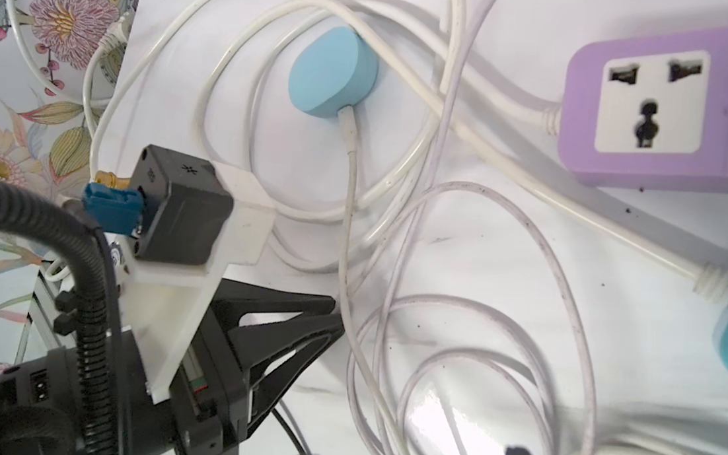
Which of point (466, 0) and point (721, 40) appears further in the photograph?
point (466, 0)

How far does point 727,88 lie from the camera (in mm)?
141

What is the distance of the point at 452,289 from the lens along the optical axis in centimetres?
22.8

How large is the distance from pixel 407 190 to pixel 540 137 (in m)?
0.076

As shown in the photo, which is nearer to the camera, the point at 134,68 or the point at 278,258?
the point at 278,258

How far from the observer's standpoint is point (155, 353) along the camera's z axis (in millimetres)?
178

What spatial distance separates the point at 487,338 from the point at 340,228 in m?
0.114

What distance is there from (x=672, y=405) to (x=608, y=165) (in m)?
0.091

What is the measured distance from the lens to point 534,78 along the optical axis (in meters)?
0.213

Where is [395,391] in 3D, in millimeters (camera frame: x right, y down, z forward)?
(18, 86, 245)

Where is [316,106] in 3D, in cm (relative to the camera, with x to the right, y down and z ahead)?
(-2.9, -7.0, 27.9)

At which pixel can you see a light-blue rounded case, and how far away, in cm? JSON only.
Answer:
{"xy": [333, 70], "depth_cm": 27.3}

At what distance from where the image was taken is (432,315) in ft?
0.770

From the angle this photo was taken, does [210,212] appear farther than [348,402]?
No

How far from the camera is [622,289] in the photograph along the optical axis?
179 mm

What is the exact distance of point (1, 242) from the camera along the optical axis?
584mm

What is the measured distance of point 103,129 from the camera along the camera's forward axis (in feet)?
1.704

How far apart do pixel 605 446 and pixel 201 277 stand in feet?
0.558
